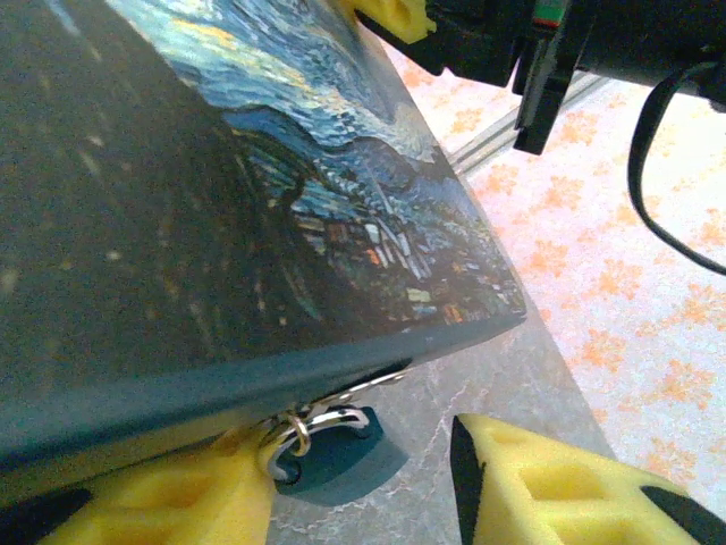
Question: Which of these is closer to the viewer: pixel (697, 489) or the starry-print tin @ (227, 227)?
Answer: the starry-print tin @ (227, 227)

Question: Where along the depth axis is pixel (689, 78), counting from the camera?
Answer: 0.101m

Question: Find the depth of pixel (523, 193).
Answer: 0.665m

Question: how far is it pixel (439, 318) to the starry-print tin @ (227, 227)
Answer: 0.049m

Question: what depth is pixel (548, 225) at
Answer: 0.638m

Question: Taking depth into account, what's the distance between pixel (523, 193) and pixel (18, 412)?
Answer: 0.702m

